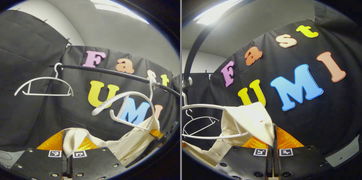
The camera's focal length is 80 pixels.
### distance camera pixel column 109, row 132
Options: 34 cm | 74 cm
74 cm

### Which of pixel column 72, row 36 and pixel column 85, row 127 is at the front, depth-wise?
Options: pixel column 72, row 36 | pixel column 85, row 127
pixel column 85, row 127

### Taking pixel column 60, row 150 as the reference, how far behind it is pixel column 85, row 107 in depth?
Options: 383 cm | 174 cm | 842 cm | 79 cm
79 cm

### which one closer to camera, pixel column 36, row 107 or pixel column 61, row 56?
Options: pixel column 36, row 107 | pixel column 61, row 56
pixel column 36, row 107

